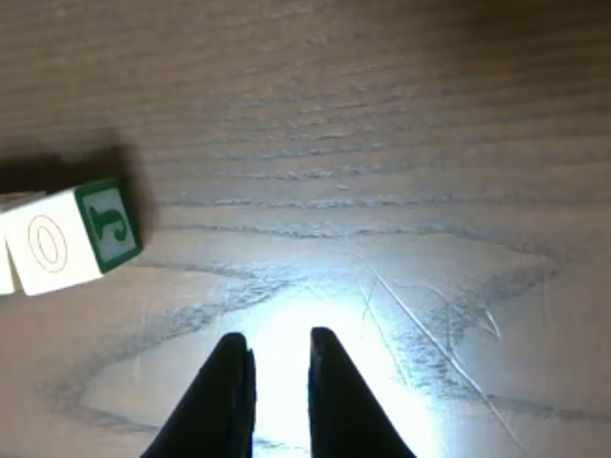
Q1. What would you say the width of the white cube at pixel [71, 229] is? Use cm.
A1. ~2.9 cm

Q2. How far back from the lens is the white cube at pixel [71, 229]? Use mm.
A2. ~193 mm

